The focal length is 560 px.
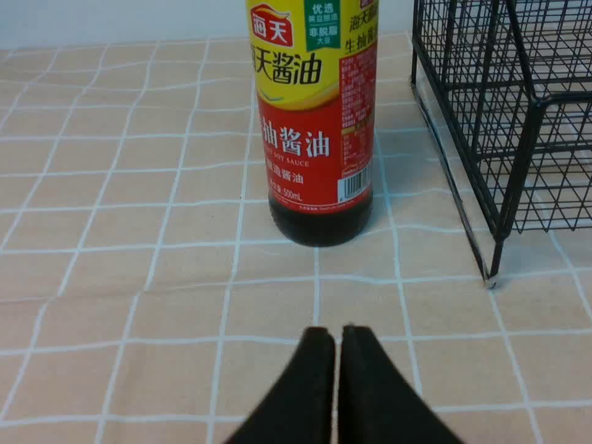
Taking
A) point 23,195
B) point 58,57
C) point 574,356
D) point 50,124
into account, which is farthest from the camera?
point 58,57

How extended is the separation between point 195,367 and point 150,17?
0.402 meters

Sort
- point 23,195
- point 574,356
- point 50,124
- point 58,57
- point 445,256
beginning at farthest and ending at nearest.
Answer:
point 58,57, point 50,124, point 23,195, point 445,256, point 574,356

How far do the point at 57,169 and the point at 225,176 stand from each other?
12.2cm

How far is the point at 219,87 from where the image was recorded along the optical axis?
49.1 centimetres

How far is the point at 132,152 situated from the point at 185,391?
0.216 metres

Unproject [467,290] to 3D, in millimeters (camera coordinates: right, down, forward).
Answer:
(95, 38, 303)

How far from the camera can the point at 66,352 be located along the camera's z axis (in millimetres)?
288

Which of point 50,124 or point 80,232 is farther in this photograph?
point 50,124

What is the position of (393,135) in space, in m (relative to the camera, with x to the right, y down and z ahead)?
(0.074, -0.066, 0.421)

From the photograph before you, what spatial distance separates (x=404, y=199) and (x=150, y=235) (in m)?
0.163

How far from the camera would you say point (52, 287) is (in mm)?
324

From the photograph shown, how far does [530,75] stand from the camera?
22.6 centimetres

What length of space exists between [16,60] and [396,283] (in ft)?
1.456

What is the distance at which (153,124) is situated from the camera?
45.0cm

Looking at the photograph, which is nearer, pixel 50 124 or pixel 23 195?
pixel 23 195

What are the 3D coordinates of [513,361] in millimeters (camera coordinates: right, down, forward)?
(107, 68, 268)

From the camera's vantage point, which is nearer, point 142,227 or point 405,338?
point 405,338

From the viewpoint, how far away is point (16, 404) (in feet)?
0.876

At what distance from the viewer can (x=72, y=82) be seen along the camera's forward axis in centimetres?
51.2

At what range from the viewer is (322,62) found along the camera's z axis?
25.5cm

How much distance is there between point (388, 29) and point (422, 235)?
30.2 cm

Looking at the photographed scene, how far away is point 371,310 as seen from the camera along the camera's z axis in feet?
0.972
